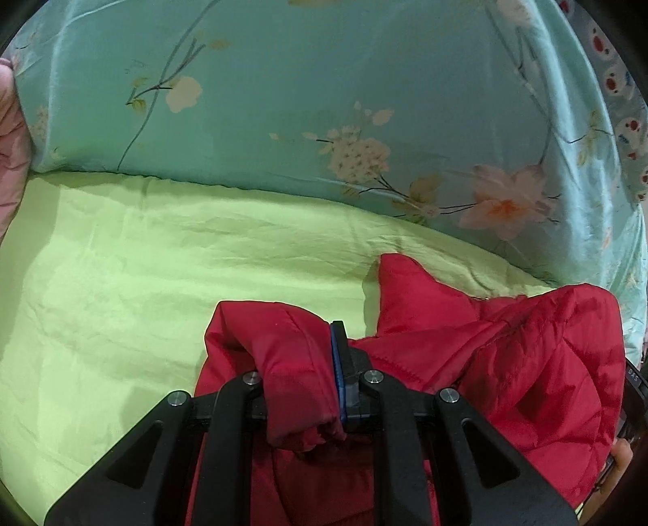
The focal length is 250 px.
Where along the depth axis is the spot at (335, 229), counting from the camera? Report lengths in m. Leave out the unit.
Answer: 0.205
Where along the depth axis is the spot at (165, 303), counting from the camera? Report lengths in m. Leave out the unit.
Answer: 0.172
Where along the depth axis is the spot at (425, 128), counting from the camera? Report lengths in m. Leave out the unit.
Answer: 0.141
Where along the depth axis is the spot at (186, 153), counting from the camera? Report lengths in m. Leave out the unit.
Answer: 0.174
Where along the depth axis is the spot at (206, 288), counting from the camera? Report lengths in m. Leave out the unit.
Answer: 0.186
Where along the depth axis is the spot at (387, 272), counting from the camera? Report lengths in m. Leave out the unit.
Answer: 0.203
